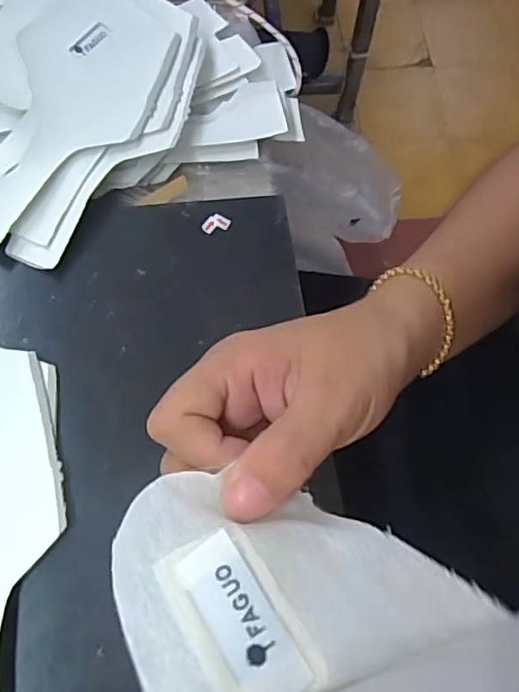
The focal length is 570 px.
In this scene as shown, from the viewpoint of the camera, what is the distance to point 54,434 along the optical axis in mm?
312

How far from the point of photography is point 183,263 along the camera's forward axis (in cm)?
35.5

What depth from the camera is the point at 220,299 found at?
0.354 m

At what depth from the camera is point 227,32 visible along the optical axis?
42.3 cm

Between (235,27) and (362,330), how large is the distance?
31.1 cm

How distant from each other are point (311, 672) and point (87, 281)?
0.813 feet

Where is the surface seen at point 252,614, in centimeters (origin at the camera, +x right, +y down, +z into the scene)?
(-0.4, 7.7, 17.5)

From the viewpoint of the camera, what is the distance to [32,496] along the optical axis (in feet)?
0.984

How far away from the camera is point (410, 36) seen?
135.1 cm

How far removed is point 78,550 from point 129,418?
7.4 centimetres

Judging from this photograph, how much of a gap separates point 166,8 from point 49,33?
90 millimetres

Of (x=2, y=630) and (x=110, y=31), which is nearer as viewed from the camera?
(x=2, y=630)

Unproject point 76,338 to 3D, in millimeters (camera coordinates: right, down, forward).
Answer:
(-112, -5, 332)

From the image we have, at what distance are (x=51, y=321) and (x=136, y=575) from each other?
0.193m

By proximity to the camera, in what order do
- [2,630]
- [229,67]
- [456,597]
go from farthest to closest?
[229,67] → [2,630] → [456,597]

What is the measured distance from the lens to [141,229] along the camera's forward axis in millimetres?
357

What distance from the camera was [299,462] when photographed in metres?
0.198

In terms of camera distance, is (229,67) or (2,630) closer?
(2,630)

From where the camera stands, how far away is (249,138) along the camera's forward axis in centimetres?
39.2

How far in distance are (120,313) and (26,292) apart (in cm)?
5.9

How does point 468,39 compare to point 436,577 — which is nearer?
point 436,577

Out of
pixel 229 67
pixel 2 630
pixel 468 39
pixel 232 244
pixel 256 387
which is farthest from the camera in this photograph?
pixel 468 39

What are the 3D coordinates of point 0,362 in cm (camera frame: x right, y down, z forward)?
(-15.2, 1.0, 31.6)
